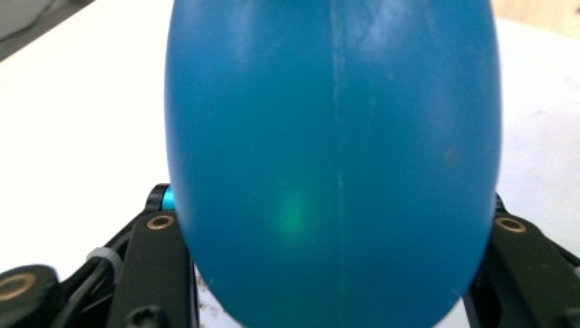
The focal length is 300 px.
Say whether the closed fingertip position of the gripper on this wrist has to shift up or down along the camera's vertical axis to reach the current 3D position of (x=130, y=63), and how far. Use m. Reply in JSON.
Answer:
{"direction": "up", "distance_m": 0.105}

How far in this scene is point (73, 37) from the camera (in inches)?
12.19

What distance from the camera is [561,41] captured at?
0.271 metres

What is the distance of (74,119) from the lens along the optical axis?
254 millimetres

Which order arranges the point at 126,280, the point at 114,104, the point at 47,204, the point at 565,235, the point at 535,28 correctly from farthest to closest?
the point at 535,28 > the point at 114,104 > the point at 47,204 > the point at 565,235 > the point at 126,280

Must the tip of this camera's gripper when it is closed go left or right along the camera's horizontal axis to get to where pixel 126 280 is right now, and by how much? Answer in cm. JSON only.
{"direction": "left", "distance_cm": 4.3}

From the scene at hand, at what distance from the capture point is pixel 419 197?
0.185ft

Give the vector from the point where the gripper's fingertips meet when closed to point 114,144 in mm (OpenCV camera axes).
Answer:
(-152, -24, 126)

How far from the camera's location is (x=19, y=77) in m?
0.285

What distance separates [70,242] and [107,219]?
27 millimetres

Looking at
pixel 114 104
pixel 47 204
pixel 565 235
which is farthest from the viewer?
pixel 114 104

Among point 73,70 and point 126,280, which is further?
point 73,70

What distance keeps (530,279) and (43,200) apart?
28.0 cm

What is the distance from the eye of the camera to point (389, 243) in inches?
2.28

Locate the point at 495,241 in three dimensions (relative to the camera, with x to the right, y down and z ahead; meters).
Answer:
(0.051, 0.019, 0.073)

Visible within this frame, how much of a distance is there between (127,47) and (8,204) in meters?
0.174

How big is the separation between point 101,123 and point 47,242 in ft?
0.332

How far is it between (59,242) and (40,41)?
0.238 m

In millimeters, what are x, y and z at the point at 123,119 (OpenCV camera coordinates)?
(-142, -38, 251)

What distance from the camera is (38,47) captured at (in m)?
0.306

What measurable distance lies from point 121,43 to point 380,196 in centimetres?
33.7

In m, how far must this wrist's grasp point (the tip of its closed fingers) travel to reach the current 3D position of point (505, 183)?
0.170

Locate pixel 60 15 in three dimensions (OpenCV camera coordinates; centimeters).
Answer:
(-25.7, -16.6, 33.0)

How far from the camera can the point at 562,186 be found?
204 mm

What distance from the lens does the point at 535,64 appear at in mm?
259

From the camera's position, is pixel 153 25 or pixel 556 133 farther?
pixel 153 25

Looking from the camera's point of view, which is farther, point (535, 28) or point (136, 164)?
point (535, 28)
